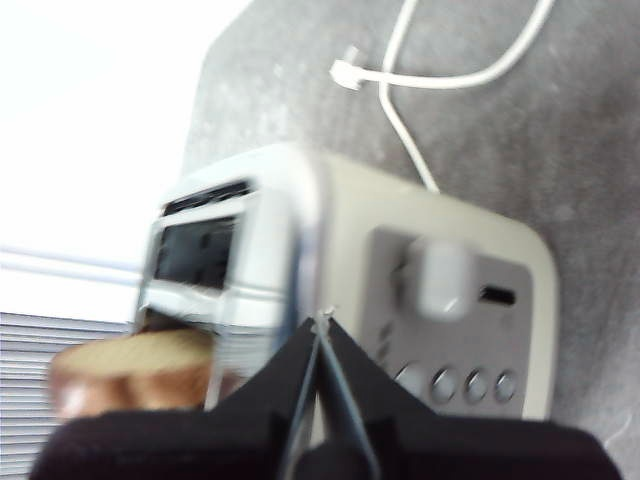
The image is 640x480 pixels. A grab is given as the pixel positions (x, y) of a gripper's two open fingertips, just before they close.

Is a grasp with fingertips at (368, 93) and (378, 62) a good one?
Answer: Yes

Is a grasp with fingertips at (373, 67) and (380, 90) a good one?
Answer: No

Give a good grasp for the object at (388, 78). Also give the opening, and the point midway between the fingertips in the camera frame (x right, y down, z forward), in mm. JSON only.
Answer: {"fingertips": [[370, 93], [380, 63]], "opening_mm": 30, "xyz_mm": [49, -165, 464]}

